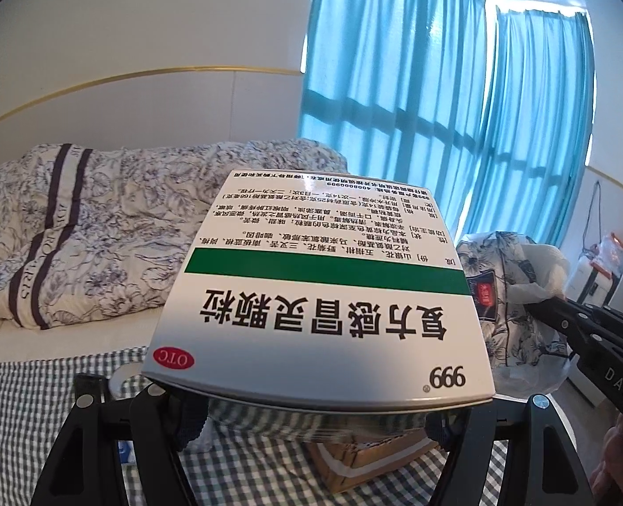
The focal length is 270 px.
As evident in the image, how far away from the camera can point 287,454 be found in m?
0.29

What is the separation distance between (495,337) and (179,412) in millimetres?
167

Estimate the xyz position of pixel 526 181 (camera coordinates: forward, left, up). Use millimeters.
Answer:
(1547, -1632, 563)

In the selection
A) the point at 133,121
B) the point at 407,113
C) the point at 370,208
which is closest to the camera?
the point at 370,208

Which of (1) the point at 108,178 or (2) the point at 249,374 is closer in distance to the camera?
(2) the point at 249,374

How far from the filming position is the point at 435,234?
0.242ft

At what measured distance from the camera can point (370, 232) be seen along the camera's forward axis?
0.07m

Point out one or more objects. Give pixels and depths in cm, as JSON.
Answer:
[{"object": "checked cloth", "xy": [257, 482], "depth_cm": 24.4}, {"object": "cardboard box", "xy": [367, 456], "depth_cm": 17.8}]

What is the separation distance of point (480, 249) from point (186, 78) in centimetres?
125.8

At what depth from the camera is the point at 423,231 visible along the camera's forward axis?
0.07 m

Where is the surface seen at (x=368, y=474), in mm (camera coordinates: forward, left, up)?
(210, -60, -230)

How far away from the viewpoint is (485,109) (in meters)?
1.64

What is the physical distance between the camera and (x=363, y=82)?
1300mm

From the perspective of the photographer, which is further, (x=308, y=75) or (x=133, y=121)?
(x=308, y=75)

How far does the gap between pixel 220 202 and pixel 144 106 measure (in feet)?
4.09

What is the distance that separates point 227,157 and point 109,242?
43.6 cm

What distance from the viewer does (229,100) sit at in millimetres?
1055

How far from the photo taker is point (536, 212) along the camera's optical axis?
1.50m
